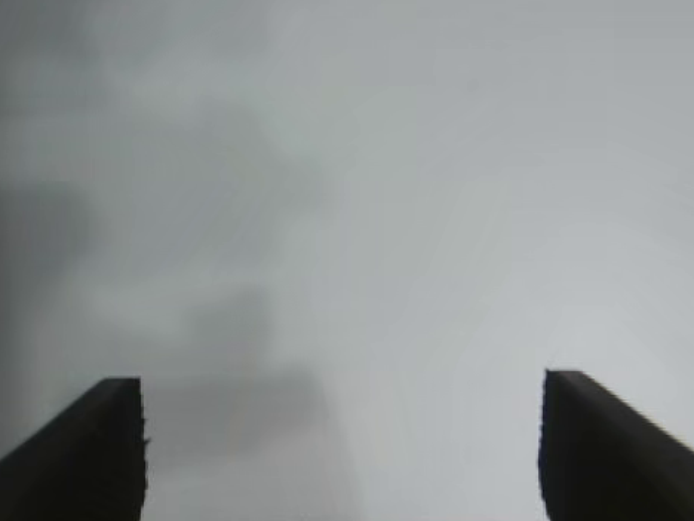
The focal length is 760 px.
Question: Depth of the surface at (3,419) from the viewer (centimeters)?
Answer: It's roughly 28.6 cm from the lens.

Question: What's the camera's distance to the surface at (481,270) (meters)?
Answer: Around 0.299 m.

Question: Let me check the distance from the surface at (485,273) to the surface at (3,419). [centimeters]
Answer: Around 19.1 cm.

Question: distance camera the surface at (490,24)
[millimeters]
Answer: 318 mm or so.

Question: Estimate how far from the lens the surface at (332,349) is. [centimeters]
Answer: Its depth is about 29.1 cm.

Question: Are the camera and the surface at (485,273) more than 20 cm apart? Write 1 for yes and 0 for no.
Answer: 1

